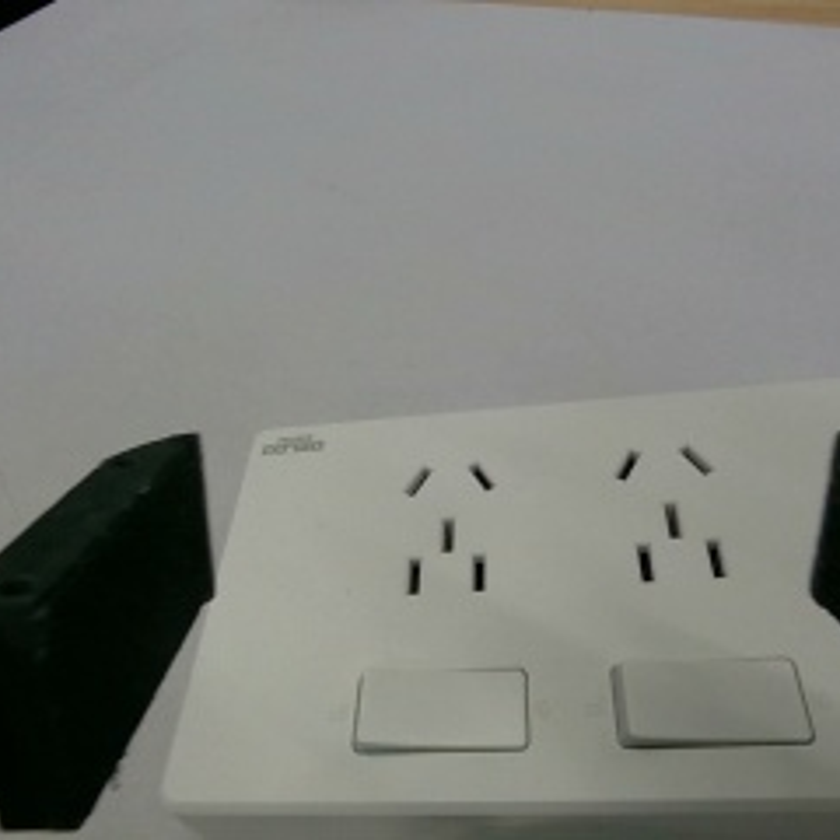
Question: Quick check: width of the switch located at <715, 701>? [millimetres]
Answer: It's about 12 millimetres across.

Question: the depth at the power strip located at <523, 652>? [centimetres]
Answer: Looks like 13.3 centimetres.

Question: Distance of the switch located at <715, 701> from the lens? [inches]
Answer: Looks like 4.8 inches.

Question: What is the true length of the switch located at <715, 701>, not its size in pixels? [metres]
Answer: That's around 0.029 metres.

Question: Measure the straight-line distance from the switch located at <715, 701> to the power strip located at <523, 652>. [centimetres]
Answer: Estimated: 3.2 centimetres.

